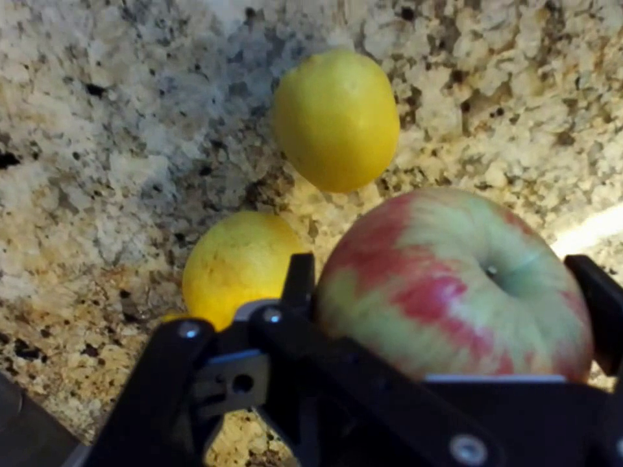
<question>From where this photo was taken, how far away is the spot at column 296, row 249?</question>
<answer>Measured from the camera, the spot at column 296, row 249 is 9.8 in away.</answer>
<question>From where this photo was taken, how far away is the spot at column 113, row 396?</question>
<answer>Measured from the camera, the spot at column 113, row 396 is 14.1 in away.</answer>
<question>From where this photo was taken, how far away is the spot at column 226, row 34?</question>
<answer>Measured from the camera, the spot at column 226, row 34 is 9.5 in away.</answer>
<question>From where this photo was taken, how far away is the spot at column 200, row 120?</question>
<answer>Measured from the camera, the spot at column 200, row 120 is 10.3 in away.</answer>
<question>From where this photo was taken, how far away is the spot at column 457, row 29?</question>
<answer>Measured from the camera, the spot at column 457, row 29 is 8.6 in away.</answer>
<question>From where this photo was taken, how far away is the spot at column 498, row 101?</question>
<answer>Measured from the camera, the spot at column 498, row 101 is 9.0 in away.</answer>
